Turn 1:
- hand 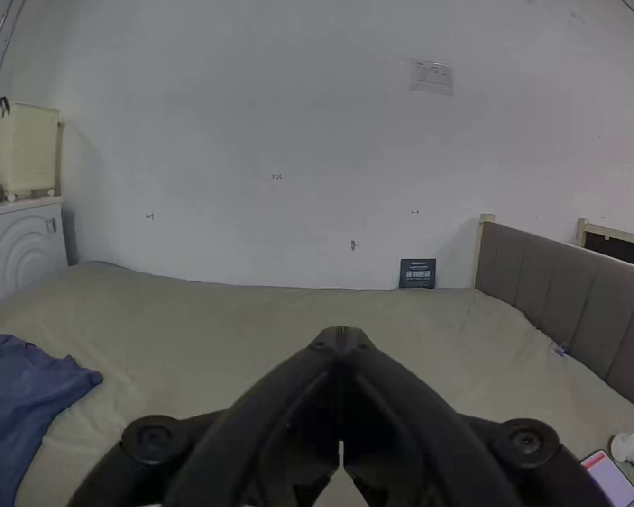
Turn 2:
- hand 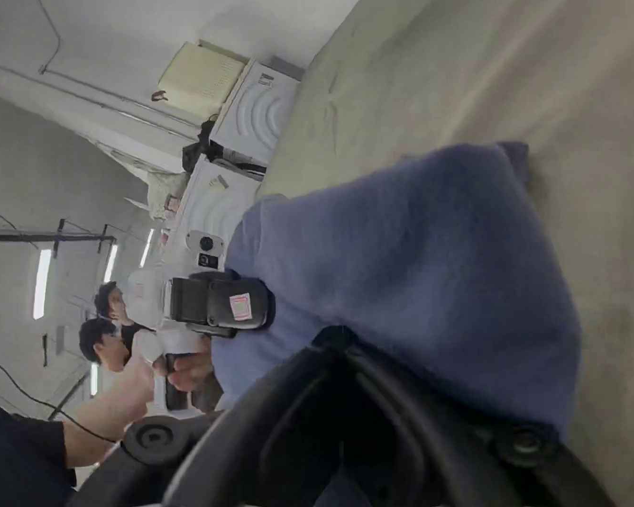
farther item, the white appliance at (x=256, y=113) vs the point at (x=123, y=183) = point at (x=123, y=183)
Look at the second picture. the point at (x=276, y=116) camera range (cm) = 130.3
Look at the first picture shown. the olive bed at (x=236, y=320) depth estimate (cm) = 85.5
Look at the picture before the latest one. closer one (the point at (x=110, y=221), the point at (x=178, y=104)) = point at (x=178, y=104)
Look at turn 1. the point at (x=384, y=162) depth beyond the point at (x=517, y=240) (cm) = 26.4
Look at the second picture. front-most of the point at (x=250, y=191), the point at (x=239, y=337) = point at (x=239, y=337)
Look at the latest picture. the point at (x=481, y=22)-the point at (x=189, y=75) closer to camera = point at (x=481, y=22)
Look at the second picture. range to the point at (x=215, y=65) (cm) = 130.3
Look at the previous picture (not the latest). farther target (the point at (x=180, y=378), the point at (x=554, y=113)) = point at (x=554, y=113)
